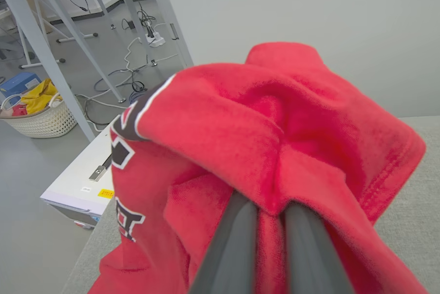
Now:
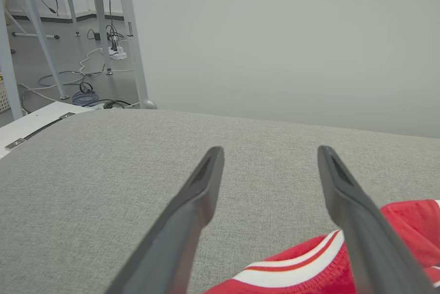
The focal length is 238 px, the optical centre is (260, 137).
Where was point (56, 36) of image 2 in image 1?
[95, 34]
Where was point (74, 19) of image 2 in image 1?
[104, 10]
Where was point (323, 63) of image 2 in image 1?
[422, 23]
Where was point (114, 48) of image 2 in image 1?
[150, 35]
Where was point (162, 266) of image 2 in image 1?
on the gripper
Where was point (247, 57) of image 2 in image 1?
[318, 35]
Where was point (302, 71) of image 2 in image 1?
[392, 38]
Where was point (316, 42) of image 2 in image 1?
out of view
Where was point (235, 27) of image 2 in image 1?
[300, 0]
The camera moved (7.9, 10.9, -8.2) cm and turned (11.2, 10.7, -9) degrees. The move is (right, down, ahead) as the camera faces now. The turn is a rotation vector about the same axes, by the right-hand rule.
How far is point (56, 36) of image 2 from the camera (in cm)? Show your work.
Same point in image 1: (95, 34)
Lens distortion: too large to triangulate
Estimated depth ≈ 195.1 cm
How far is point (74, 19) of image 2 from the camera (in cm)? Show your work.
Same point in image 1: (104, 10)
Lens distortion: too large to triangulate
Estimated depth ≈ 208.9 cm
